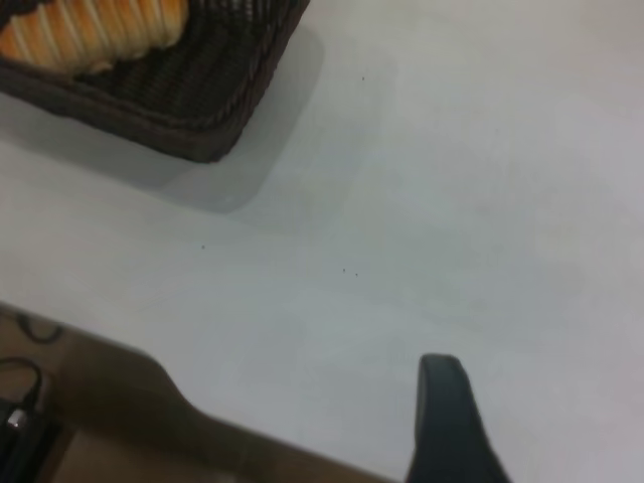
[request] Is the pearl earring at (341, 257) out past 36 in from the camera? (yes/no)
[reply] I don't see a pearl earring.
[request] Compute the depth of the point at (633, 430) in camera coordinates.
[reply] 16.2 in
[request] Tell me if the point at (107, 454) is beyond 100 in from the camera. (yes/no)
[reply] No
